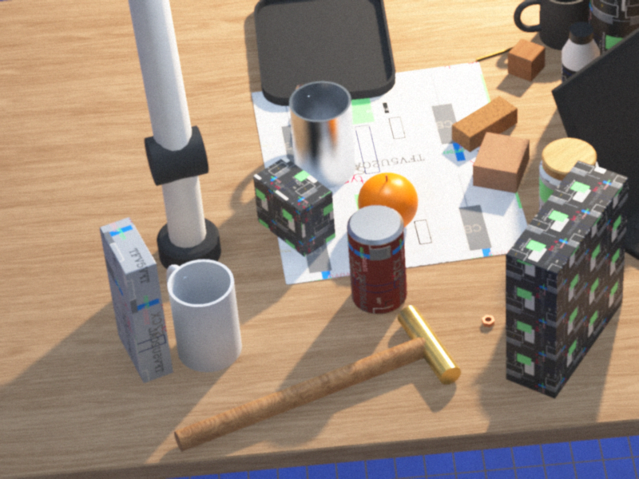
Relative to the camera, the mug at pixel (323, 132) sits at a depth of 276 cm.
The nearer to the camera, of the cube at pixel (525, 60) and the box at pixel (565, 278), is the box.
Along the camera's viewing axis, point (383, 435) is 253 cm out.
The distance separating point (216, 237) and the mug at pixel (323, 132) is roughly 18 cm.
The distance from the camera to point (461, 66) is 298 cm.
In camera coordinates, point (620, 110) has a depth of 271 cm.
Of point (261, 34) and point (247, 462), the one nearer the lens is point (247, 462).
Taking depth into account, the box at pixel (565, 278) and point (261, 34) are 77 cm apart.
